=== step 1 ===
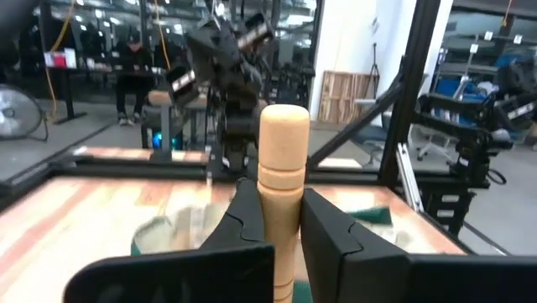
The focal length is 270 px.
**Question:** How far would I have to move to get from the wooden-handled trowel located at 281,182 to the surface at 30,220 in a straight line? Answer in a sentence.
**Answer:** The actual distance between the wooden-handled trowel located at 281,182 and the surface at 30,220 is close to 0.49 m.

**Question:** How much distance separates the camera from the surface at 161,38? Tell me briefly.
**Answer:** The surface at 161,38 is at a depth of 3.93 m.

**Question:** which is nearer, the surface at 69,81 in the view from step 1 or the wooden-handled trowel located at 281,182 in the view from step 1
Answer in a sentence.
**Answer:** Between the surface at 69,81 in the view from step 1 and the wooden-handled trowel located at 281,182 in the view from step 1, the one closer to the camera is the wooden-handled trowel located at 281,182 in the view from step 1.

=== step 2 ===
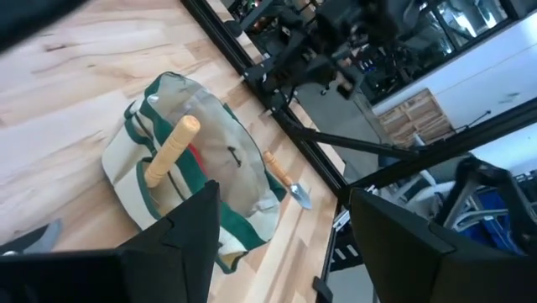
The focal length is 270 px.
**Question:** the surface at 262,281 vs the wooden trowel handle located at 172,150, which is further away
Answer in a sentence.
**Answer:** Between the surface at 262,281 and the wooden trowel handle located at 172,150, the more distant from the lens is the surface at 262,281.

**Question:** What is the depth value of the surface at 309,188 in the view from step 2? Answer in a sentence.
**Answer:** The surface at 309,188 in the view from step 2 appears at a camera distance of 0.67 m.

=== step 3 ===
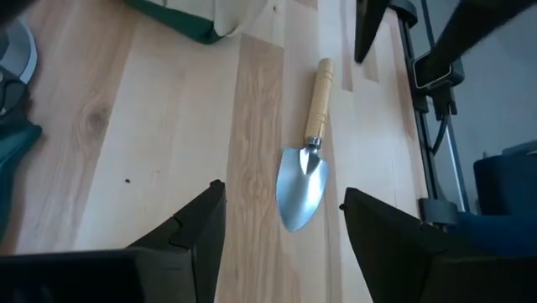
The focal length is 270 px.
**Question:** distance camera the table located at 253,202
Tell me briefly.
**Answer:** The depth of the table located at 253,202 is 0.21 m.

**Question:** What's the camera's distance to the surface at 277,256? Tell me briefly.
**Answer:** The surface at 277,256 sits 0.21 m from the camera.

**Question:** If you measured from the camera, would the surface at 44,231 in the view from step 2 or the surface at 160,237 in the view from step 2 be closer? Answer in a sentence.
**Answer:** Between the surface at 44,231 in the view from step 2 and the surface at 160,237 in the view from step 2, the one more in the foreground is the surface at 160,237 in the view from step 2.

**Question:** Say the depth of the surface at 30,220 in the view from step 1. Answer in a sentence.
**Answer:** The range from the camera to the surface at 30,220 in the view from step 1 is 0.40 m.

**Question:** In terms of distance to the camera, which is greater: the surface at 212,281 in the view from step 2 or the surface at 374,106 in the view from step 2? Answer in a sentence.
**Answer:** Looking at the surface at 212,281 in the view from step 2 and the surface at 374,106 in the view from step 2, the one further back is the surface at 374,106 in the view from step 2.

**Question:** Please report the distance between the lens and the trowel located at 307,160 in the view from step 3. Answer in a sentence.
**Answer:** The trowel located at 307,160 in the view from step 3 sits 0.24 m from the camera.

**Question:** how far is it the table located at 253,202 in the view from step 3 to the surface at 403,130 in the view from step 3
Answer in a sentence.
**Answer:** The distance separating the table located at 253,202 in the view from step 3 and the surface at 403,130 in the view from step 3 is roughly 0.21 m.

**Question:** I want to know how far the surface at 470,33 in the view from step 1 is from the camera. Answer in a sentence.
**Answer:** The photo places the surface at 470,33 in the view from step 1 at a depth of 4.11 m.

